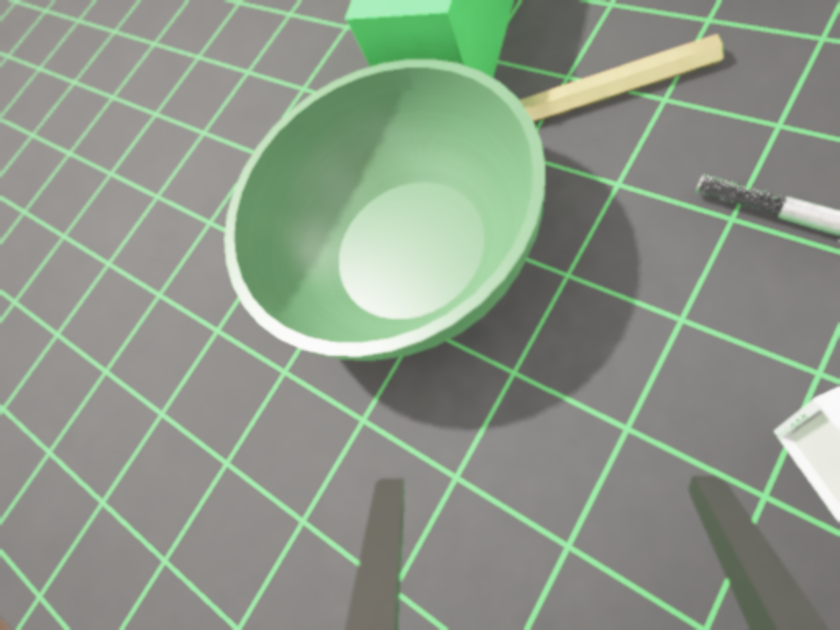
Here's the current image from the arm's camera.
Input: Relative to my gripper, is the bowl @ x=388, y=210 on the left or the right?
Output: left
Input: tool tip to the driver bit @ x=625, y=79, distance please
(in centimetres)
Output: approx. 14.5 cm
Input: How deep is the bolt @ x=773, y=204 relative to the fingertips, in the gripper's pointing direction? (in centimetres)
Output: approx. 8.4 cm
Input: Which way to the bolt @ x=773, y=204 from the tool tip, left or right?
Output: right
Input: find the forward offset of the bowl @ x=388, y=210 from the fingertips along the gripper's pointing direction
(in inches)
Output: approx. 4.8 in
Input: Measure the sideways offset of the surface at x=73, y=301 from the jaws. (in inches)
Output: left by 6.5 in
